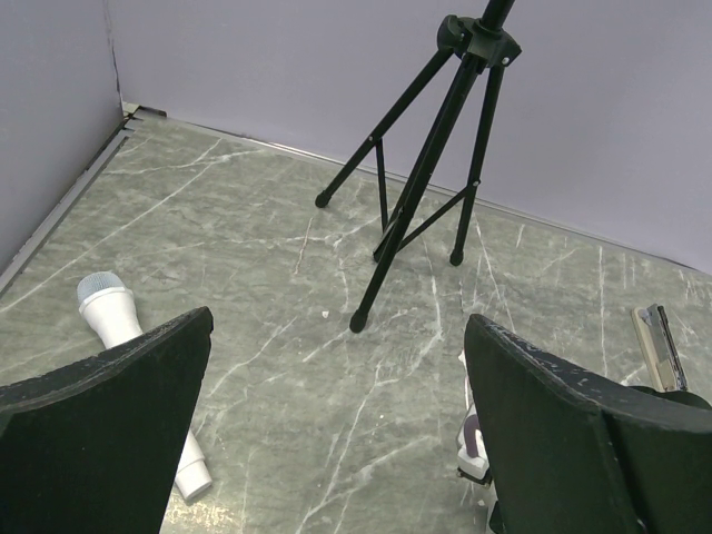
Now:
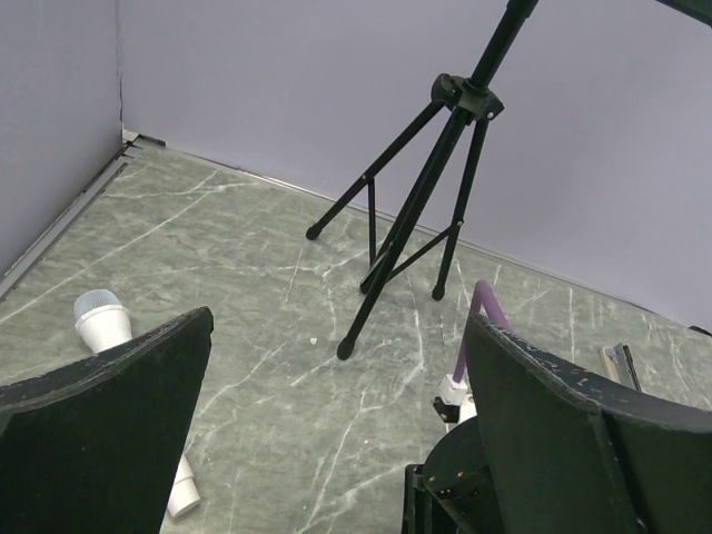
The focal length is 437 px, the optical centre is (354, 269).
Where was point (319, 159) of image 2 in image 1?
[326, 121]
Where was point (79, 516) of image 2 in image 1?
on the gripper
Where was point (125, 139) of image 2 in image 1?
[125, 111]
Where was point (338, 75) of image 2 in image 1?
[340, 26]
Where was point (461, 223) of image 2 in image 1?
[477, 183]
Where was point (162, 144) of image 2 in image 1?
[163, 114]
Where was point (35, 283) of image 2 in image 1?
[39, 267]
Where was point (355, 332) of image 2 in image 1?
[367, 304]
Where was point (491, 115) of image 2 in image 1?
[506, 60]
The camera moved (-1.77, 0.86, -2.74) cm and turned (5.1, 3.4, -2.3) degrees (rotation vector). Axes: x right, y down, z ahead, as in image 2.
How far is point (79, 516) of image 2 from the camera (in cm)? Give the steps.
Match in image 1: it moves with the camera, so can't triangulate
Depth ~ 8.0 cm
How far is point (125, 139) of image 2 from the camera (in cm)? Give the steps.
Match in image 1: (125, 111)
Lens distortion: small
Corrected for the turn = (125, 111) rotated by (-5.1, -3.4, 2.3) degrees = (104, 140)
Disparity in x = 104 - 125 = -21 px
Pixels from centre = 104 - 354 = -250 px
Depth = (focal length * move right - pixels from centre * move ahead) / disparity = (437 * (-1.77) - (-250) * (-2.74)) / (-21) = (-773.49 - 685) / (-21) = -1458.49 / (-21) = 69.5 cm
